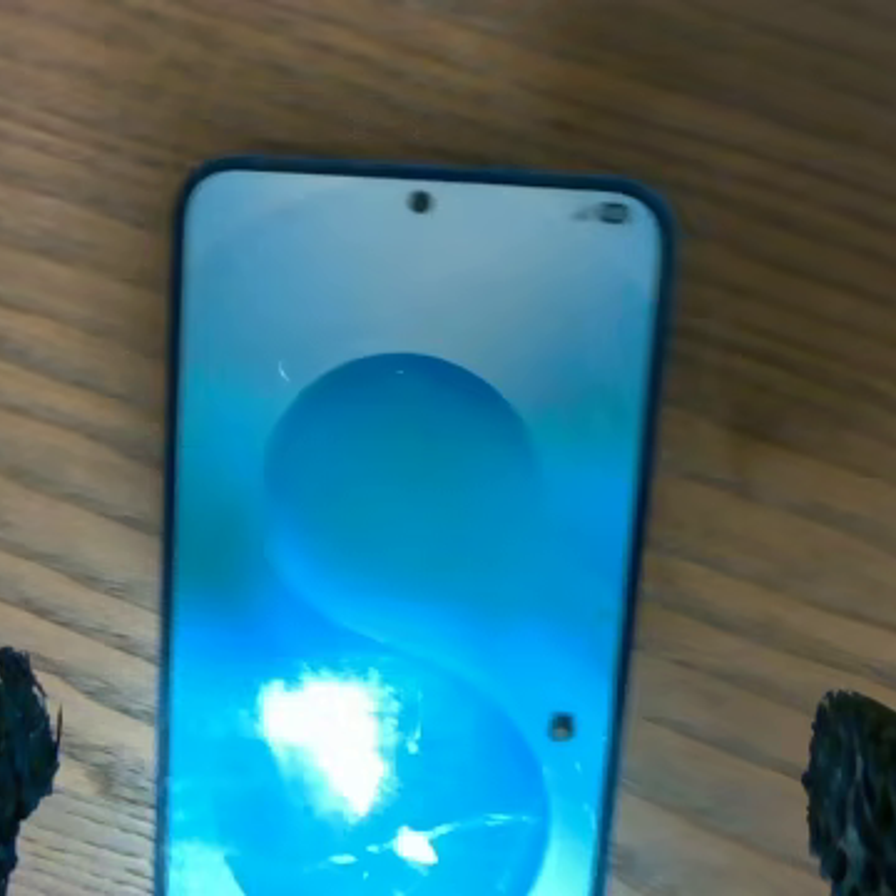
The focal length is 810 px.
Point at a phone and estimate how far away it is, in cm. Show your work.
Location: (419, 307)
Opposite edges: (167, 524), (639, 547)
Span in pixels = √((639 - 167)² + (547 - 524)²) = 473 px
Physical span ≈ 7.4 cm
Depth = focal length × physical span / span in pixels = 810 × 7.4 / 473 = 12.7 cm
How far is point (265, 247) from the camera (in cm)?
12.1
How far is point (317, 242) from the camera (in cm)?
12.1
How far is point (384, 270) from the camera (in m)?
0.121
